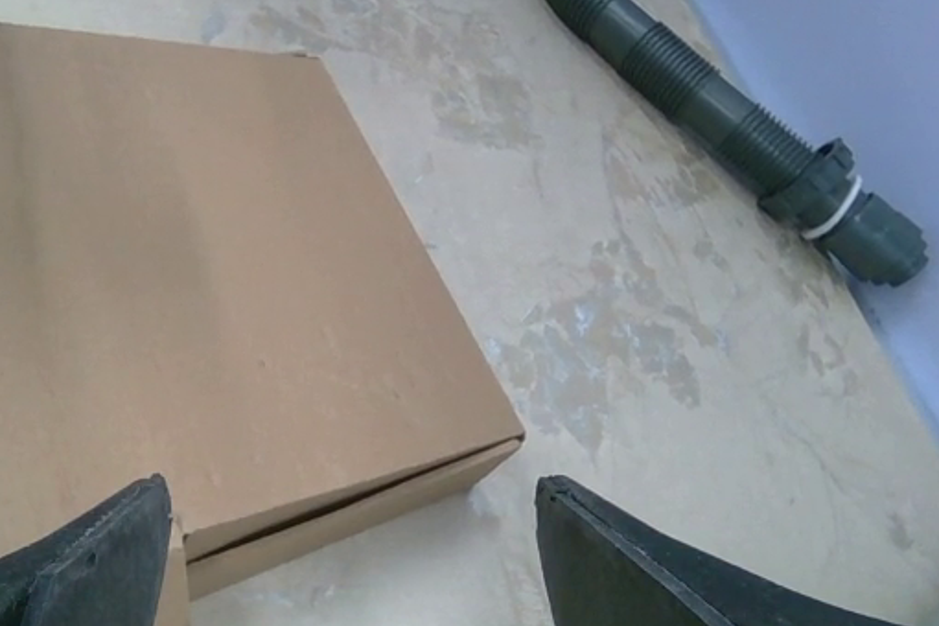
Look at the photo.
Operator: side-to-side offset of the cardboard at <201, 332> from fingertips
I need it in millimetres. Answer in a sentence.
Robot: The horizontal offset in the image from the tool tip to the cardboard at <201, 332> is 66 mm left.
Operator: how far forward along the approach axis is the cardboard at <201, 332> relative to the finger tips
I need it in millimetres. Answer in a sentence.
Robot: Looking down the gripper's axis, the fingertips are behind the cardboard at <201, 332> by 150 mm.
